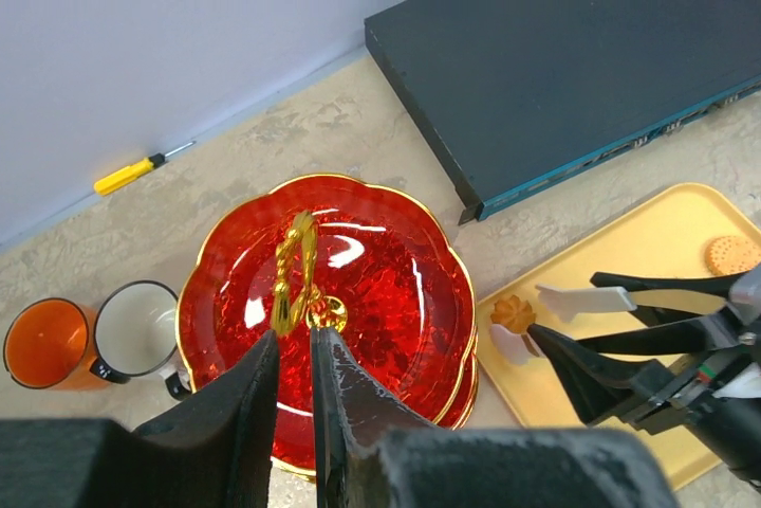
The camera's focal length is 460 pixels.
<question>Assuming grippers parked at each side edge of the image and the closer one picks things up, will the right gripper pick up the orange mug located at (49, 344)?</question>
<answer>No.</answer>
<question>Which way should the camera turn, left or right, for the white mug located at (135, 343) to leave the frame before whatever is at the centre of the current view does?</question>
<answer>Right.</answer>
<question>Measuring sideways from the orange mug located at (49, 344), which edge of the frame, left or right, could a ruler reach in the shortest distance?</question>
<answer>Left.</answer>
